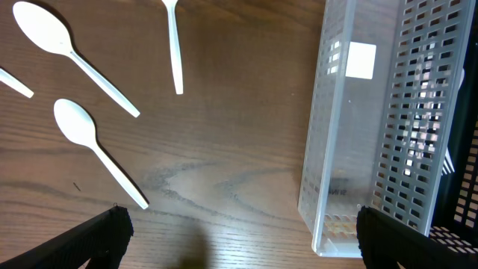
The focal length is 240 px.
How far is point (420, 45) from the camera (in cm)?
28.5
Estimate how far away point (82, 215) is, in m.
0.307
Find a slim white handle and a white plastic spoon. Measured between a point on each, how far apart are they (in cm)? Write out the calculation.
Slim white handle: at (98, 78), depth ≈ 29.0 cm
White plastic spoon: at (175, 60), depth ≈ 29.8 cm
Offset across the image ≈ 9.3 cm
Depth offset = 29.8 − 29.0 = 0.8 cm
Distance = √(offset across the image² + depth offset²) = √(9.3² + 0.8²) = 9.3 cm
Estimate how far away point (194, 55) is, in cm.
30.0
